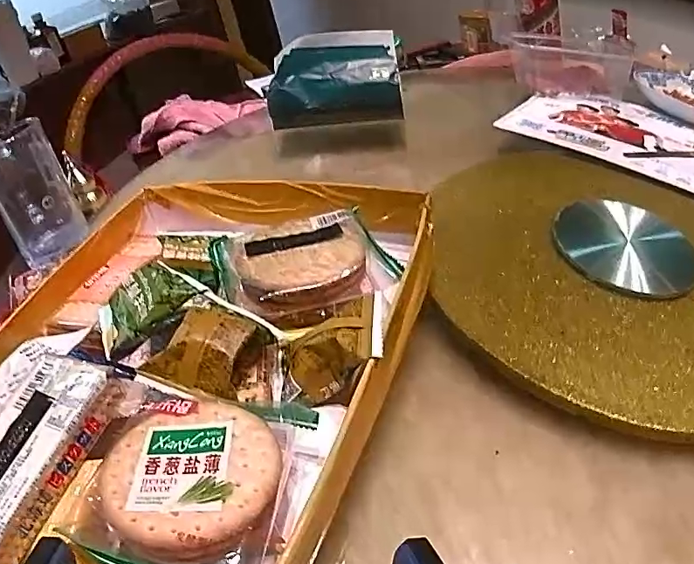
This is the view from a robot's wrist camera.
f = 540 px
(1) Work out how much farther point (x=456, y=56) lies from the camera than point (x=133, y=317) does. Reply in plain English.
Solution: 54.5 centimeters.
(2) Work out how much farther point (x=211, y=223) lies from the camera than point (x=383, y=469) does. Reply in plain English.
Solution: 14.2 centimeters.
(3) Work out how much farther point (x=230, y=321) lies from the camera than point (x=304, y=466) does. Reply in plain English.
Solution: 5.1 centimeters.
